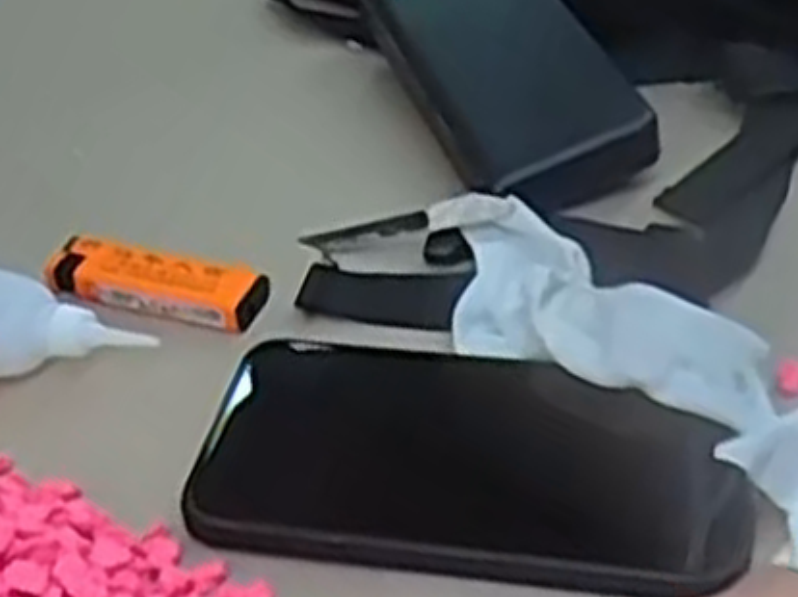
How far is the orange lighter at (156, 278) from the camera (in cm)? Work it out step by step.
Opposite edges: (49, 260), (265, 305)
True size ≈ 7.9 cm
Size in pixels = √((265 − 49)² + (305 − 260)²) = 221 px
Focal length ≈ 1420 px
Distance from the camera = focal length × true size ÷ size in pixels = 1420 × 7.9 ÷ 221 = 50.8 cm
